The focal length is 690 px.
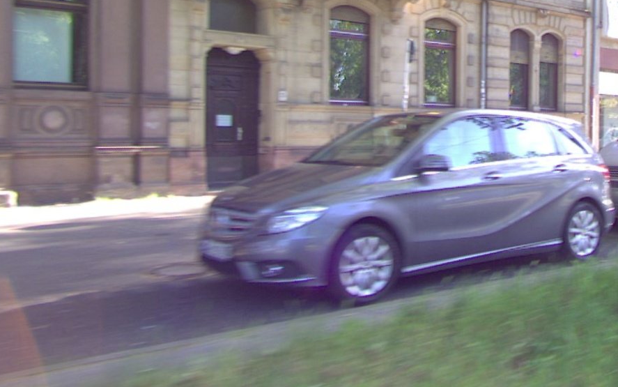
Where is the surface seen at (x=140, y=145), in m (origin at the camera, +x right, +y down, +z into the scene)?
(-2.86, -0.83, 12.76)

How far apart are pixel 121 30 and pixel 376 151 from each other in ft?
24.9

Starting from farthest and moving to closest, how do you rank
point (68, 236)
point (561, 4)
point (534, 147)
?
1. point (561, 4)
2. point (68, 236)
3. point (534, 147)

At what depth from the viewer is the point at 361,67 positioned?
1545 centimetres

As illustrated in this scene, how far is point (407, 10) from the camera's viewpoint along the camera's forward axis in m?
15.4

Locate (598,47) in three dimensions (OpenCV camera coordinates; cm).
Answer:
(827, -398, 1858)

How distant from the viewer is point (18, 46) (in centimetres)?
1233

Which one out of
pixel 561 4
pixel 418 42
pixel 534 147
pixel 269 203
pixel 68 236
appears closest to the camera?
pixel 269 203

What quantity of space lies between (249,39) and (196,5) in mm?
1168

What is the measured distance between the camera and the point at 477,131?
650 centimetres

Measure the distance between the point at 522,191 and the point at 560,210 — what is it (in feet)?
1.73

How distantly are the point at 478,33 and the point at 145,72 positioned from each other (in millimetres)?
8093

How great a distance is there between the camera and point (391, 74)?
15329mm

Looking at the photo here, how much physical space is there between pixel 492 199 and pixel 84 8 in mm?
9010

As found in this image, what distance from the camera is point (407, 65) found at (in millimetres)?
15524

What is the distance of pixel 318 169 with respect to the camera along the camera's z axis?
228 inches

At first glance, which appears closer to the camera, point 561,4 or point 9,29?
point 9,29

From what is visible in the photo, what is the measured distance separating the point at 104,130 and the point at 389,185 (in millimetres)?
8192

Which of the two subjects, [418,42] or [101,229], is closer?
[101,229]

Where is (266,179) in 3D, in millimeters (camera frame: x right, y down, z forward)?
(-328, -113, 5841)

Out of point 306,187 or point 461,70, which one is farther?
point 461,70

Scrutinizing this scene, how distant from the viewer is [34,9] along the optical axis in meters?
12.4

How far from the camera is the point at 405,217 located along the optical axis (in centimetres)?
555
